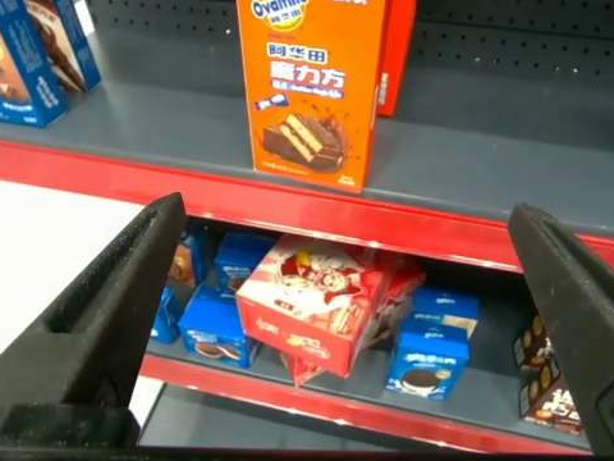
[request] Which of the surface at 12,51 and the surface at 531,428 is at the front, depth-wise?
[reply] surface at 12,51
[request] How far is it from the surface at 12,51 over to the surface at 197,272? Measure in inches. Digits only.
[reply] 18.9
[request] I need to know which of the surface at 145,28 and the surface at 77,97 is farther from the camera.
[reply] surface at 145,28
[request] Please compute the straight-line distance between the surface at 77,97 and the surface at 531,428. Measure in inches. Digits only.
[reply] 30.3
